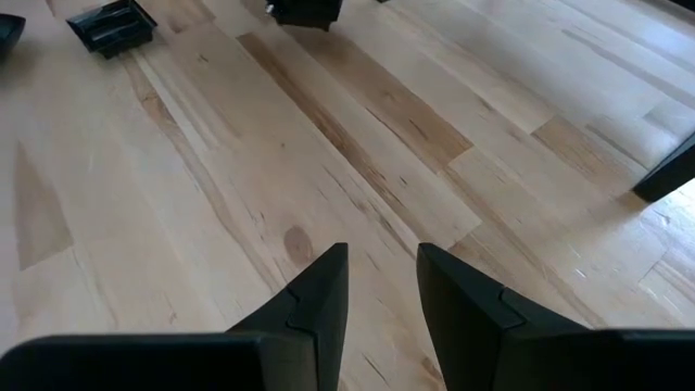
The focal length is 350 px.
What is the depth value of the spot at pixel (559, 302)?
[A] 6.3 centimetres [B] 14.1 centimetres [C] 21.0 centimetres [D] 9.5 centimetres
C
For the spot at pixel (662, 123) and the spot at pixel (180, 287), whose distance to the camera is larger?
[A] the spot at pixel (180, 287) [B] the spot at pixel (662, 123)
B
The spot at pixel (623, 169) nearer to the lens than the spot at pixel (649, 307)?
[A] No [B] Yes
A
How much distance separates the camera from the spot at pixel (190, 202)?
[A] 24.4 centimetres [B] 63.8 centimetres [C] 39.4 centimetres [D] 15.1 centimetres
A
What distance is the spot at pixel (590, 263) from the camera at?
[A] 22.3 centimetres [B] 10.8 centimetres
A
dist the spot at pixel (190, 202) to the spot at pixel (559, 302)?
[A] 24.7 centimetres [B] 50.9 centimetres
A
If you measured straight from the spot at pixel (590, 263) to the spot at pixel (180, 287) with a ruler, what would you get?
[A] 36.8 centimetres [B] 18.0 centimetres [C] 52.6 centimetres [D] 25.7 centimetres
D
